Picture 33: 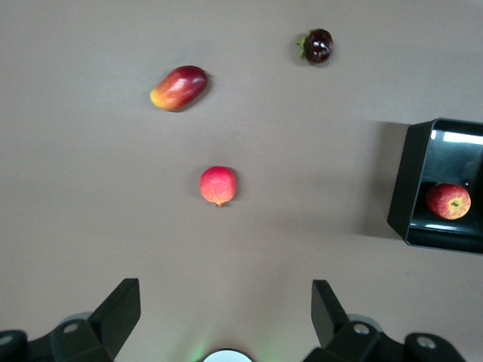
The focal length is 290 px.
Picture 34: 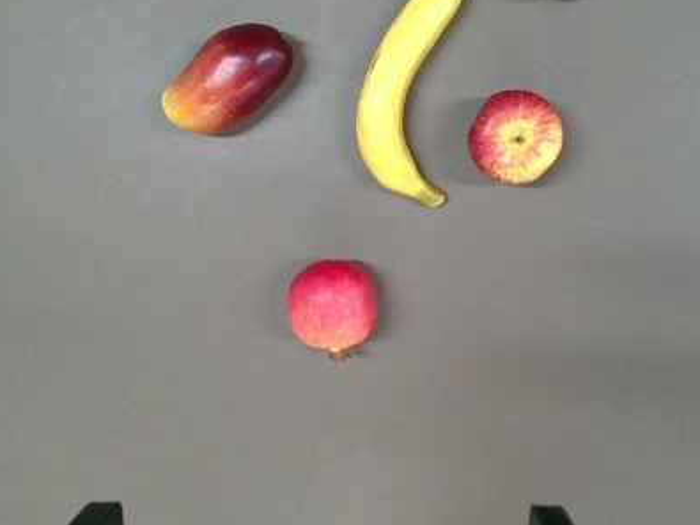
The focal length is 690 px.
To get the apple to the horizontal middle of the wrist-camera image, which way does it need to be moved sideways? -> left
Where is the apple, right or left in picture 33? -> right
